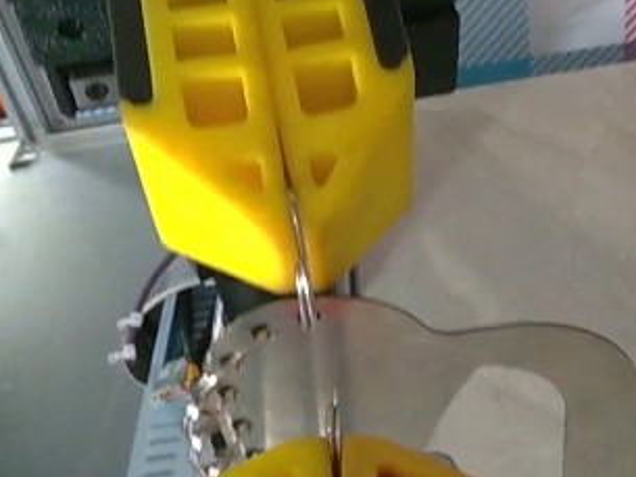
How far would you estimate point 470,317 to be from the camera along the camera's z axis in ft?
1.658

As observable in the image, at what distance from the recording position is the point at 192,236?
5.54 inches

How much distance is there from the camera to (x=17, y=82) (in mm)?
749

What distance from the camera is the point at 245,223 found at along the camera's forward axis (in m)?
0.128

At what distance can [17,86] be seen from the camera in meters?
0.752

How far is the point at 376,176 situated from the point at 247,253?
0.080 ft

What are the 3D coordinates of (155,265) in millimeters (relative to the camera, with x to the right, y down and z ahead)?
(-119, 19, 602)

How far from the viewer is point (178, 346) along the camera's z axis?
538 mm

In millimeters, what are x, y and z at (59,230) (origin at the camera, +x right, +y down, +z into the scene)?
(-208, -7, 660)

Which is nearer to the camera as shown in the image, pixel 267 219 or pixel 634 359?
pixel 267 219

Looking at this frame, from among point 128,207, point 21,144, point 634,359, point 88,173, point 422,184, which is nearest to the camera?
point 634,359

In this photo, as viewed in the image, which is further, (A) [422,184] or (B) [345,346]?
(A) [422,184]

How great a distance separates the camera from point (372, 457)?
0.087 m

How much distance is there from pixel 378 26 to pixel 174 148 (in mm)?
41

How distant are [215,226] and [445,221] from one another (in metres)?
0.457

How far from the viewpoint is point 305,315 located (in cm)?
13.0

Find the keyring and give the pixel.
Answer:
(213, 423)

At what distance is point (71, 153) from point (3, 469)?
347 mm
